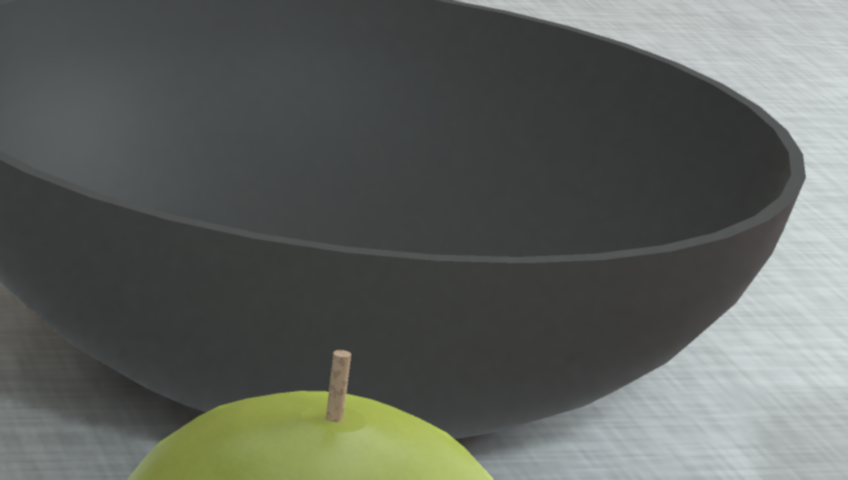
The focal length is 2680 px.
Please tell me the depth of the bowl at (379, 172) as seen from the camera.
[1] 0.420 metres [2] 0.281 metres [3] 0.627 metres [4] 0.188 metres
[3] 0.627 metres
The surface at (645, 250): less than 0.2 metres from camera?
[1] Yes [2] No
[2] No
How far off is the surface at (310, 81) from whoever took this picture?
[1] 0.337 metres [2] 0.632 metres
[2] 0.632 metres
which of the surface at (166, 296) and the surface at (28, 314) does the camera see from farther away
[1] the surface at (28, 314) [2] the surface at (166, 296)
[1] the surface at (28, 314)
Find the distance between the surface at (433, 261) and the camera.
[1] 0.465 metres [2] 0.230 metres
[1] 0.465 metres
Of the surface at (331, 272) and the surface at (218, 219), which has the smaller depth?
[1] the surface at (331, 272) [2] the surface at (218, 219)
[1] the surface at (331, 272)
